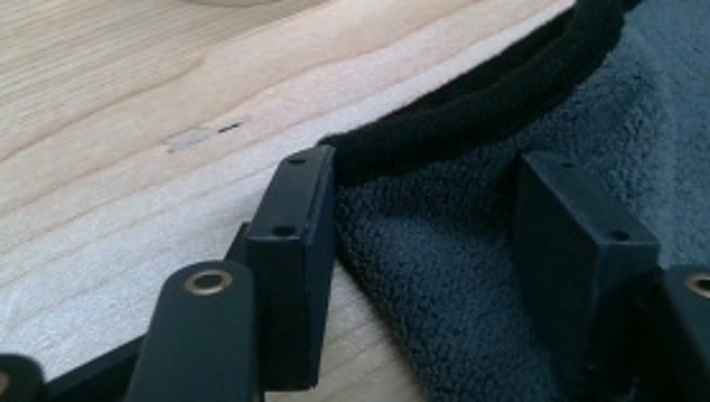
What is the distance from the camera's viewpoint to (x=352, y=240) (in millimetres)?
95

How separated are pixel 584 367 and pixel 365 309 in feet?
0.112

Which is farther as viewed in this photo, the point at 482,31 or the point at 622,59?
the point at 482,31

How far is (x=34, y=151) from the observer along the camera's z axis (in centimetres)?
11.9

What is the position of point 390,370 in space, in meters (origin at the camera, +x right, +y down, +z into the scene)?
(0.006, 0.029, 0.098)

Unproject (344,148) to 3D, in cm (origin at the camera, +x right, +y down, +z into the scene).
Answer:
(-0.2, -0.9, 9.8)

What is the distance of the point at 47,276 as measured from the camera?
0.107 metres

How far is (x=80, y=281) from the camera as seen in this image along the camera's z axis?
0.106 meters

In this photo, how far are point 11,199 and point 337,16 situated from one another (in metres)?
0.085

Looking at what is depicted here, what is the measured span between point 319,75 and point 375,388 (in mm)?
72

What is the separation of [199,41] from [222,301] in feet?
0.294

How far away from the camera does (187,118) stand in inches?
4.91

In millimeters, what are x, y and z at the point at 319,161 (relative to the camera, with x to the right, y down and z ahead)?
(-6, -7, 93)

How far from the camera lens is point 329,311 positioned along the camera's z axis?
103 millimetres

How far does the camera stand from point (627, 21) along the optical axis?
12.7cm

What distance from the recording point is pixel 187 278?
70mm

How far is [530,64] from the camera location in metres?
0.103

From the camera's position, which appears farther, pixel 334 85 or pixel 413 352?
pixel 334 85

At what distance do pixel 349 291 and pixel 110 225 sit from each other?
0.173 feet

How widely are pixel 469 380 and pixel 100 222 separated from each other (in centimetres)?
7.7

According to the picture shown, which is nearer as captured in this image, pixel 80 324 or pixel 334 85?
pixel 80 324
